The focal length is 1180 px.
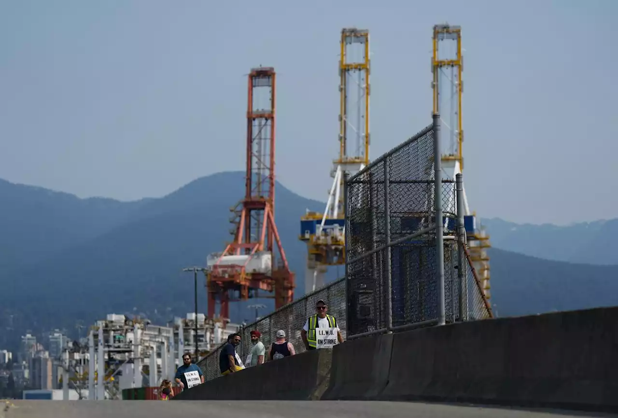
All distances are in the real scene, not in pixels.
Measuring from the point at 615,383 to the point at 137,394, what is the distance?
226 feet

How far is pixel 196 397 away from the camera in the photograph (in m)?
19.3

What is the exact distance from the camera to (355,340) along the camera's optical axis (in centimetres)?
1368

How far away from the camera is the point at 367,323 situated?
13.9m

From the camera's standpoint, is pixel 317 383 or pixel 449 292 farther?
pixel 317 383

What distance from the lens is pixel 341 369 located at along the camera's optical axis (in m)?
13.8

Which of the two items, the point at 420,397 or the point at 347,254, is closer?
the point at 420,397

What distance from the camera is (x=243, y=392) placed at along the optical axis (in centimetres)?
1756

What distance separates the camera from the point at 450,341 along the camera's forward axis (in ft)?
34.9

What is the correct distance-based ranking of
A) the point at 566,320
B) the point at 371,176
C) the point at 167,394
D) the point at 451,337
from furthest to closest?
the point at 167,394, the point at 371,176, the point at 451,337, the point at 566,320

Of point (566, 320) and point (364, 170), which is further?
point (364, 170)

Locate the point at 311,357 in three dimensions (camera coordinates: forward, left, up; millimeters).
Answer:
(14641, -33, -1844)

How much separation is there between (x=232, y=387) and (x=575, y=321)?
33.5ft

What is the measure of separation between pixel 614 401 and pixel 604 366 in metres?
0.25

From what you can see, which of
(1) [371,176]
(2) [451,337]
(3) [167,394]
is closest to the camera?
(2) [451,337]

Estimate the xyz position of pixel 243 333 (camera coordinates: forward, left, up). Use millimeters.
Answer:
(23375, 1297, -2465)

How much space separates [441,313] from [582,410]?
9.54ft

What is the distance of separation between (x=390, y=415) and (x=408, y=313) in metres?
3.04

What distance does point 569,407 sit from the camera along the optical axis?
8672 millimetres

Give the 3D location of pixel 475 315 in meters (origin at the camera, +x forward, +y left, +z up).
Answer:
(13.17, -1.86, -1.19)

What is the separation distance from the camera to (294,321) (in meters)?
19.3

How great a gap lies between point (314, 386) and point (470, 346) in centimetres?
450

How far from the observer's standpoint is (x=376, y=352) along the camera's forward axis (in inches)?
501
